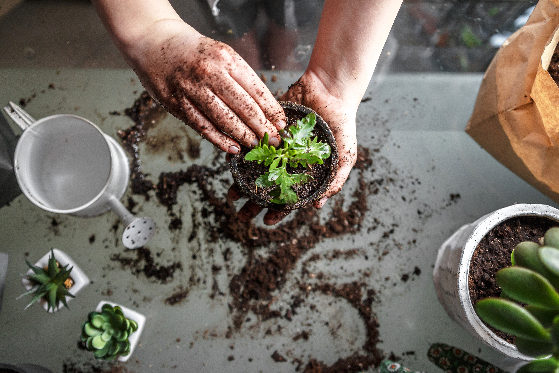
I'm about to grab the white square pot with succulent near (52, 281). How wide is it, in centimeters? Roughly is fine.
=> Just about 6 centimetres.
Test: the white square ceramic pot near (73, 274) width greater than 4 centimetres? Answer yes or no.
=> yes
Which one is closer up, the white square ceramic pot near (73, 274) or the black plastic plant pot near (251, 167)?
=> The black plastic plant pot, I think.
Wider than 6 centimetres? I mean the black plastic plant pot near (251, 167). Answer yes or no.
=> yes
